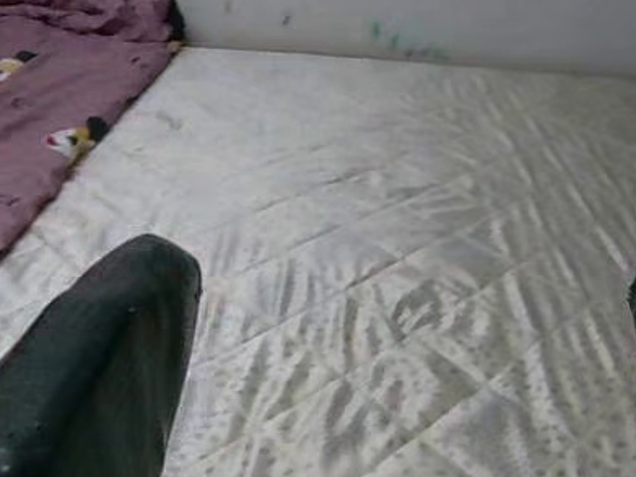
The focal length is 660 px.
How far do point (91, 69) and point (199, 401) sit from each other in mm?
766

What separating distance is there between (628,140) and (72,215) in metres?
0.875

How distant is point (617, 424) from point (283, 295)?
35.2 centimetres

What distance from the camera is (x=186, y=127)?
3.468ft

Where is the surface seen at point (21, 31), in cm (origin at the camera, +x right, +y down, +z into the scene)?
(-54.7, -38.3, 127.1)

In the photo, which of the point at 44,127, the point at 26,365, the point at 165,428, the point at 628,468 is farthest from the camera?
the point at 44,127

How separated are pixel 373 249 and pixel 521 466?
325 millimetres

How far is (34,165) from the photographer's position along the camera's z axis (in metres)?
0.894

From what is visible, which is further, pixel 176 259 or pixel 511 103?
pixel 511 103

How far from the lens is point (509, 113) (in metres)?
1.165

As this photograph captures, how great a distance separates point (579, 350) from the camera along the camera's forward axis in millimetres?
654

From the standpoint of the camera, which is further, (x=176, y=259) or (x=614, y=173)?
(x=614, y=173)

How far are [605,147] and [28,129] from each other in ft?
2.926

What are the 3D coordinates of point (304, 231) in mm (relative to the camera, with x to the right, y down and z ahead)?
(-15, -7, 822)

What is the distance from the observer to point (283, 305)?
27.76 inches

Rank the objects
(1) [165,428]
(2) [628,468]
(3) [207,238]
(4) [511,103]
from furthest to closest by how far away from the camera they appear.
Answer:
(4) [511,103] → (3) [207,238] → (2) [628,468] → (1) [165,428]

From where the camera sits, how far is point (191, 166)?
95.1 centimetres

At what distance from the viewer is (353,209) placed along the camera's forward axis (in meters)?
0.870

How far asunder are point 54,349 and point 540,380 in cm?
61.5

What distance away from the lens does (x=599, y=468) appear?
1.762 ft

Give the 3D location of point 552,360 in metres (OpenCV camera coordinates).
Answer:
(0.232, 0.121, 0.642)

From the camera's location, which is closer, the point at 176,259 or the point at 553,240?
the point at 176,259

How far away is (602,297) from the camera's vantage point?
73.0 cm
